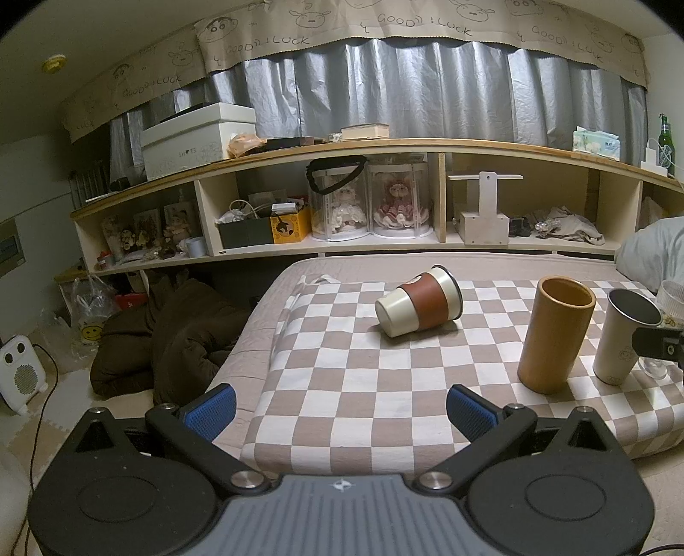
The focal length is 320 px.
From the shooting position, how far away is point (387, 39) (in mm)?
790

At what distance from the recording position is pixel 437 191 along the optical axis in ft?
2.590

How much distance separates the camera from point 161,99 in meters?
0.960

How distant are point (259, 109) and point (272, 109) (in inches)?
1.90

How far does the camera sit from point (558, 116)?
0.816 meters

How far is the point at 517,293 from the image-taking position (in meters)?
0.503

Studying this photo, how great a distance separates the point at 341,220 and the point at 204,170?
44.0 centimetres

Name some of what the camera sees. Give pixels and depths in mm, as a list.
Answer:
- checkered cloth [342, 385]: 373 mm

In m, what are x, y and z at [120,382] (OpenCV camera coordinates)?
(-0.646, 0.205, 0.763)

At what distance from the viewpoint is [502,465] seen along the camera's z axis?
60mm

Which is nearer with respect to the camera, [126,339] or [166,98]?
[126,339]

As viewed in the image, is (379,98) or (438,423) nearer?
(438,423)

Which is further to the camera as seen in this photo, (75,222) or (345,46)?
(75,222)

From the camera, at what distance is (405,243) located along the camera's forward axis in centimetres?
85.1

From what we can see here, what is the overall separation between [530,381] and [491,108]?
1.007 m

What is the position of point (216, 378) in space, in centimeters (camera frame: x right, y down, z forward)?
(-21.2, 11.3, 51.1)

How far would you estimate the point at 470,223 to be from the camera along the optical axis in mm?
789

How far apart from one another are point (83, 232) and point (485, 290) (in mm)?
1464
